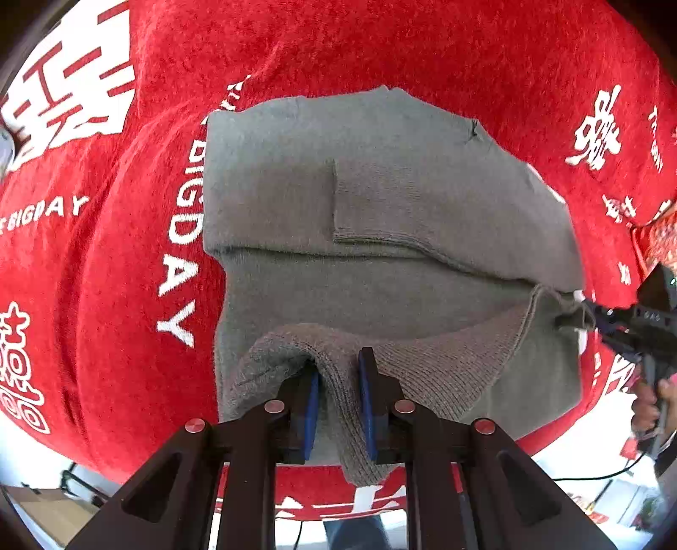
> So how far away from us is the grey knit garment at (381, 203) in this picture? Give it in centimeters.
21.8 cm
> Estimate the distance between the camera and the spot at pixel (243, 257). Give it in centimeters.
18.7 cm
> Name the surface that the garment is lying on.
It is lying on a red fabric surface with white print.
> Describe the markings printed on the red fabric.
It has white Chinese-style characters and white lettering that includes the words "BIG DAY".
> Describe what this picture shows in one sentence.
A black two-fingered gripper reaches over a partly folded grey knit garment on a red surface, with another black gripper and a person's hand at the right edge.
